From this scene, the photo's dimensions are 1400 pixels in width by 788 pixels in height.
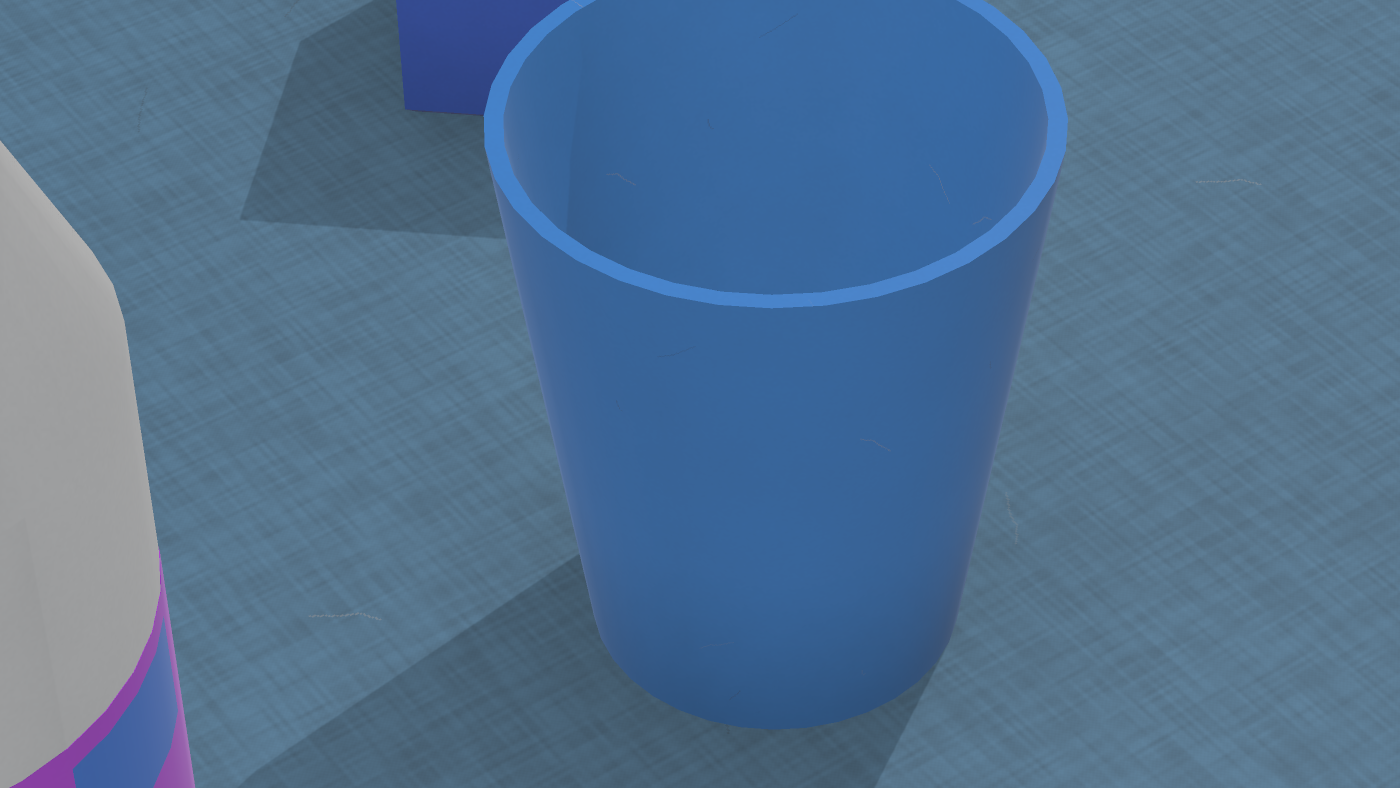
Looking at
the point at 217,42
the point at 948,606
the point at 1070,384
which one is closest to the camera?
the point at 948,606

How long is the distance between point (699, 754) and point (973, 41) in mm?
125

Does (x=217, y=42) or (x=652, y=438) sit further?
(x=217, y=42)

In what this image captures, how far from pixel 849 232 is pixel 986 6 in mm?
54

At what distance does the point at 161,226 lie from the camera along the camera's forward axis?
2.416 ft

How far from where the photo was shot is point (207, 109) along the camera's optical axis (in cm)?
76.3

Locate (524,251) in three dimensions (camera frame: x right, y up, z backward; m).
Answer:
(-0.026, 0.021, -0.582)

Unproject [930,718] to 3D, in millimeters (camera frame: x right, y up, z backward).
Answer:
(38, -54, -639)

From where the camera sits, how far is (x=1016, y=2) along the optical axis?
30.93 inches

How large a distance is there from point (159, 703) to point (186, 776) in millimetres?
21

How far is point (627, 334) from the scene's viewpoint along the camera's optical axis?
0.572 metres

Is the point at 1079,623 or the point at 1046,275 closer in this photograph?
the point at 1079,623

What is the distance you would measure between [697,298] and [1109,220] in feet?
0.628

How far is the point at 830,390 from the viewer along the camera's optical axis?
57.3cm

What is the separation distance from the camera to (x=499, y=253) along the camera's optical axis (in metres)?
0.729

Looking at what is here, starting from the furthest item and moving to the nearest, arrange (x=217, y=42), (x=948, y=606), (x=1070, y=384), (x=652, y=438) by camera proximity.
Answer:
(x=217, y=42), (x=1070, y=384), (x=948, y=606), (x=652, y=438)

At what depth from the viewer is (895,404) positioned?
1.905 ft

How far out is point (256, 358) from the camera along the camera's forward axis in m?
0.708

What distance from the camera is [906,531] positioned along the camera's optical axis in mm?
607

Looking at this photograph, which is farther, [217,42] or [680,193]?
[217,42]

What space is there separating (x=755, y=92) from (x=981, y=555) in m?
0.092

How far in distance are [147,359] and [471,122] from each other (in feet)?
0.293

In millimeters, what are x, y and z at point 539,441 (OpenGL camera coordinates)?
(-29, -8, -690)
